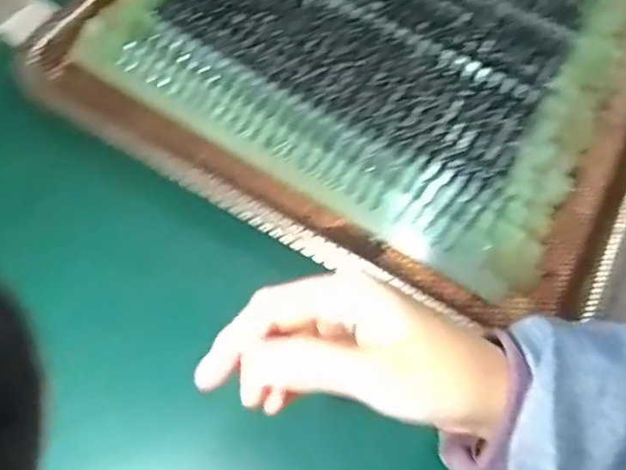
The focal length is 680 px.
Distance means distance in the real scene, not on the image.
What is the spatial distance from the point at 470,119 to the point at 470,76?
2.9cm

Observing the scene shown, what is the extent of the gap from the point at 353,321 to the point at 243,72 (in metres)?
0.20

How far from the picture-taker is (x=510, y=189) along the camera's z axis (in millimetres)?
394

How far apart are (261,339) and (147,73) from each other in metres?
0.23

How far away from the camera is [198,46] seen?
427 millimetres

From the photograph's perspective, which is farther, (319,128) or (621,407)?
(319,128)

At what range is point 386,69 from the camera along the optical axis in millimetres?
429

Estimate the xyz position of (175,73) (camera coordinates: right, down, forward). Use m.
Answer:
(-0.089, -0.105, 0.428)

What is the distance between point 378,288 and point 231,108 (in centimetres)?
18.3

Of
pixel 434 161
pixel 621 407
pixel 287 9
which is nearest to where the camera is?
pixel 621 407

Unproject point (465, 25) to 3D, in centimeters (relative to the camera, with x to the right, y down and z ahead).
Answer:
(10.4, -14.4, 45.2)

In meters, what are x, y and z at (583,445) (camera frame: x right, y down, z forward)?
(0.104, 0.079, 0.275)

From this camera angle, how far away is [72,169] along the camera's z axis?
41.5cm

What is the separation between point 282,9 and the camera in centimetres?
44.2

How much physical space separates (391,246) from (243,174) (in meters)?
0.10

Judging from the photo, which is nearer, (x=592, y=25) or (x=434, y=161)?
(x=434, y=161)

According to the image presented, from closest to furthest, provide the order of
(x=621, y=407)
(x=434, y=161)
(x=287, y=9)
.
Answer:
(x=621, y=407) → (x=434, y=161) → (x=287, y=9)

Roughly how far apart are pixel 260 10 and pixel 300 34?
0.108ft

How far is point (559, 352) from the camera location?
0.28 meters

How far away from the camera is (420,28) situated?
44.4 centimetres

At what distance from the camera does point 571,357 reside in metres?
0.28

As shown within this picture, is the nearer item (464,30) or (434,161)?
(434,161)

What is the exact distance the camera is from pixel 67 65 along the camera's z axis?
0.43m
